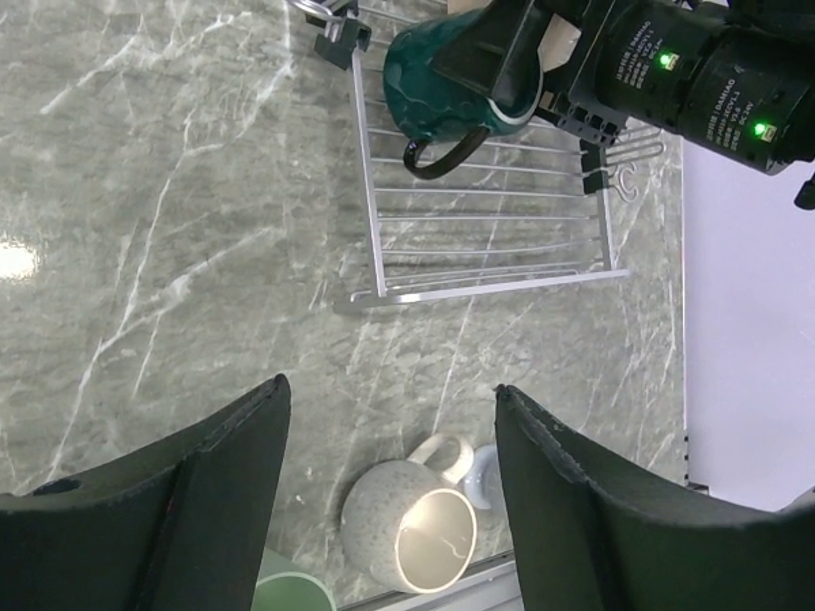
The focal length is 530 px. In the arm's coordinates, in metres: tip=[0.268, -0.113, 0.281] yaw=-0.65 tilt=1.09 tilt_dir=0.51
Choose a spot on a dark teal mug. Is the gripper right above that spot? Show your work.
Dark teal mug: pixel (434, 109)
Where the gripper would land: (165, 374)
Gap right in the picture ≈ 0.137 m
Gap up in the picture ≈ 0.182 m
Picture right, in the arm's axes = (cos(yaw), sin(yaw)) = (cos(-0.65), sin(-0.65)) = (0.796, -0.605)
Picture up, in the arm's axes = (-sin(yaw), cos(yaw)) = (0.605, 0.796)
Move = gap right · picture right + gap up · picture up = 0.137 · (0.796, -0.605) + 0.182 · (0.605, 0.796) = (0.219, 0.062) m
New position = tip + move = (0.268, -0.113) + (0.219, 0.062) = (0.487, -0.051) m
Distance to move = √(0.219² + 0.062²) = 0.228 m
Lined up (within 0.02 m)? 0.228 ≥ 0.02, so no
